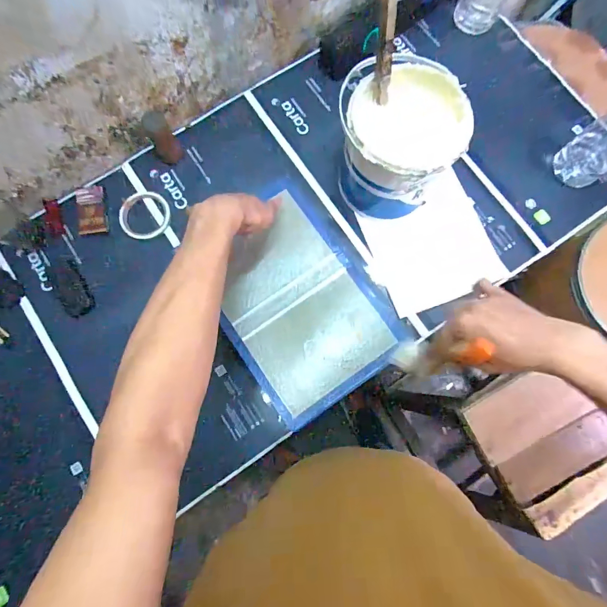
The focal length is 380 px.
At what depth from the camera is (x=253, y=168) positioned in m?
0.783

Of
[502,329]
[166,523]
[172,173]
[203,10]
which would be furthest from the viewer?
[172,173]

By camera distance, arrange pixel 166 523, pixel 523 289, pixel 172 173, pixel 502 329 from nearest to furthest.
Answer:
1. pixel 166 523
2. pixel 502 329
3. pixel 172 173
4. pixel 523 289

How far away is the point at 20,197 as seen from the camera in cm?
71.9

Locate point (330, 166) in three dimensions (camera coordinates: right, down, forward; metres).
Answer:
(0.055, -0.279, 0.773)

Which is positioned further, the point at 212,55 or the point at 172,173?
the point at 172,173

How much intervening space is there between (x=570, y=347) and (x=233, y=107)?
0.775m

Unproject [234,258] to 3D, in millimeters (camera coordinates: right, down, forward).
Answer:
(-100, -65, 551)

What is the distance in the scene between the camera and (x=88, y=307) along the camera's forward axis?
722 mm

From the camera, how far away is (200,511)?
0.610 meters

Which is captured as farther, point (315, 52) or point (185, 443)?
point (315, 52)

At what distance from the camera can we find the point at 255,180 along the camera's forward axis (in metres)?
0.776

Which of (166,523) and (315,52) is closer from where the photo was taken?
(166,523)

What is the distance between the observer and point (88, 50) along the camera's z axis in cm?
55.8

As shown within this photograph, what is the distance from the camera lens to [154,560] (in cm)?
22.7

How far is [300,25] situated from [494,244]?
1.898 feet

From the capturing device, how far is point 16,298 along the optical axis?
2.434ft

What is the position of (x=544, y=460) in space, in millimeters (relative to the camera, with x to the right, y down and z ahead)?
(554, 361, 870)

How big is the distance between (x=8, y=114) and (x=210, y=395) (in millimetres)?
548

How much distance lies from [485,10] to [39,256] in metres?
1.073

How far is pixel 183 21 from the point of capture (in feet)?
2.055

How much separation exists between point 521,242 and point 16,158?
3.051ft

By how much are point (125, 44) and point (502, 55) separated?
2.608 feet
